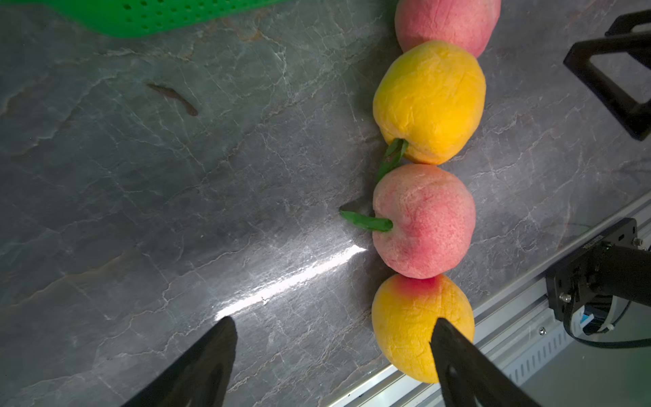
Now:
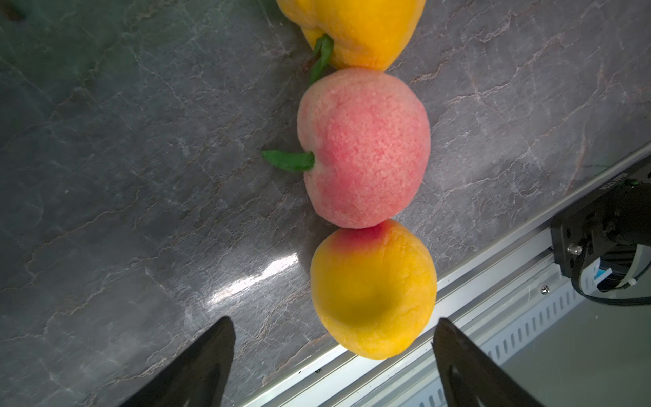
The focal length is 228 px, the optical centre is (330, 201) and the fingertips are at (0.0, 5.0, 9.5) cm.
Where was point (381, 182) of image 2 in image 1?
[449, 252]
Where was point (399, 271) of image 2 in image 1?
[453, 313]
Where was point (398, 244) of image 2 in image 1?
[449, 292]
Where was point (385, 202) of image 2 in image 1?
[447, 264]
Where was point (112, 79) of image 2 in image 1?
[246, 155]
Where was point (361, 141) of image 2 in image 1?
[440, 225]
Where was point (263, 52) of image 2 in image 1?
[348, 139]
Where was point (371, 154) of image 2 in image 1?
[445, 233]
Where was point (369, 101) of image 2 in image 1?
[445, 198]
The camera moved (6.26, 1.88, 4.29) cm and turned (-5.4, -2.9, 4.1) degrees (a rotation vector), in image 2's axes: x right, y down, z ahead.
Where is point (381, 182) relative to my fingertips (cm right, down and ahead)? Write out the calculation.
Same point in image 1: (449, 252)
Lens distortion: small
With the camera's turn undone = (449, 252) rotated by (5.4, 2.9, -4.1) degrees = (465, 222)
Shift in x = 465 − 381 = 84 px
Pixels from centre = 465 − 330 = 135 px
Depth = (focal length × move right − pixels from centre × move ahead) ÷ shift = (228 × 6.26 − 135 × 4.29) ÷ 84 = (1427.28 − 579.15) ÷ 84 = 848.13 ÷ 84 = 10.1 cm
Right of the camera = (x − centre x) × depth ÷ focal length = (381 − 330) × 10.1 ÷ 228 = 2.3 cm
Down from the camera = (y − centre y) × depth ÷ focal length = (182 − 201) × 10.1 ÷ 228 = -0.8 cm
Offset = (right, down, depth) − fingertips = (2.3, -0.8, 10.1) − (0.0, 5.0, 9.5) = (2.3, -5.8, 0.6) cm
Would closing now pinch that exact spot? no
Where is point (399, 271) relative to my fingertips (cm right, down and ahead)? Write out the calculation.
Same point in image 1: (453, 313)
Lens distortion: small
With the camera's turn undone = (453, 313) rotated by (5.4, 2.9, -4.1) degrees = (470, 281)
Shift in x = 470 − 399 = 71 px
Pixels from centre = 470 − 330 = 140 px
Depth = (focal length × move right − pixels from centre × move ahead) ÷ shift = (228 × 6.26 − 140 × 4.29) ÷ 71 = (1427.28 − 600.6) ÷ 71 = 826.68 ÷ 71 = 11.6 cm
Right of the camera ≈ 3.6 cm
Down from the camera ≈ 3.4 cm
Offset = (right, down, depth) − fingertips = (3.6, 3.4, 11.6) − (0.0, 5.0, 9.5) = (3.6, -1.6, 2.1) cm
Would closing now pinch that exact spot? no
